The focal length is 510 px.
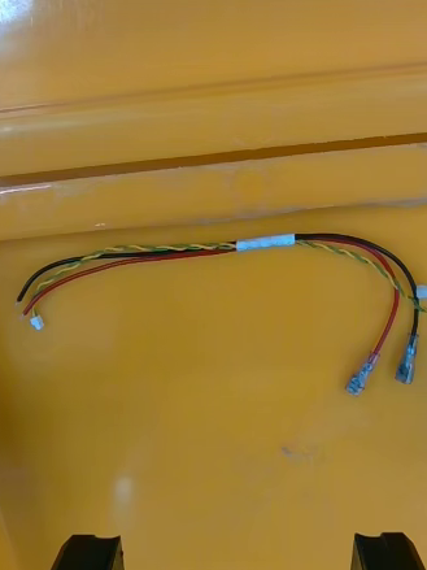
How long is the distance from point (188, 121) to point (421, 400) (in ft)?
0.556

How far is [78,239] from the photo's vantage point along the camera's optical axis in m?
0.218

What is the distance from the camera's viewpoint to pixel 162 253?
21.7cm

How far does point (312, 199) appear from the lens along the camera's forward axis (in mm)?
142

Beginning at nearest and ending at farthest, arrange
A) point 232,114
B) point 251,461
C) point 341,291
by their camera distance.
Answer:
point 232,114 → point 341,291 → point 251,461

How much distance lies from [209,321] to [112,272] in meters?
0.047

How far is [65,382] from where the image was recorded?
242 millimetres

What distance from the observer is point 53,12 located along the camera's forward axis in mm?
191

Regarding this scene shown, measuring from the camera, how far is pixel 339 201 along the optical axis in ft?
0.464

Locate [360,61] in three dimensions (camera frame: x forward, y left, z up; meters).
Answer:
(0.188, -0.054, 0.082)

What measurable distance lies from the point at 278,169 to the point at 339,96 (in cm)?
2.4

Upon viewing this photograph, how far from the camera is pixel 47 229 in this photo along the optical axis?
150mm

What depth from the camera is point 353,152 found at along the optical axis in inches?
5.39

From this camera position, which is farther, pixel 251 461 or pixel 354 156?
pixel 251 461

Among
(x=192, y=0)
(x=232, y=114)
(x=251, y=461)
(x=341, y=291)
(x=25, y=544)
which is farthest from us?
(x=25, y=544)

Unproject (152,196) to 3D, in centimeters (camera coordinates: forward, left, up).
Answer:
(14.5, 1.7, 2.5)

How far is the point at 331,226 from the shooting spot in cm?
20.9

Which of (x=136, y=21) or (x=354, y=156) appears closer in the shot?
(x=354, y=156)

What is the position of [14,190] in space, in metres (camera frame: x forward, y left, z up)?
(0.147, 0.056, 0.027)

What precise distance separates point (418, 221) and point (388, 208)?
14 millimetres

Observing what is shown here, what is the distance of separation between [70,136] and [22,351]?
129mm

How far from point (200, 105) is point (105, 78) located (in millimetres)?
78

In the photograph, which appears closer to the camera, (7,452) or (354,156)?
(354,156)
